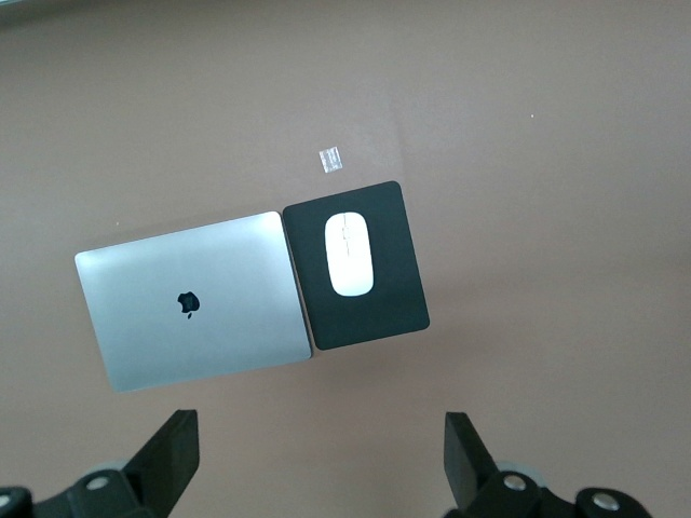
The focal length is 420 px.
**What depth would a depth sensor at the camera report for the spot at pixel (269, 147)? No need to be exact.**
56 centimeters

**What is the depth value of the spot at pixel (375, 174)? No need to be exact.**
56 centimeters

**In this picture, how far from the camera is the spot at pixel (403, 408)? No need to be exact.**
60 centimeters

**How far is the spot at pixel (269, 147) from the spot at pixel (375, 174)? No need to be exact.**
15 centimeters

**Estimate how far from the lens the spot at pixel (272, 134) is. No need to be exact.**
56 centimeters

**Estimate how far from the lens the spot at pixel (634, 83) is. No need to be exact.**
52 centimeters

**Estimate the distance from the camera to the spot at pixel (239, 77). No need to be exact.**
55 centimeters

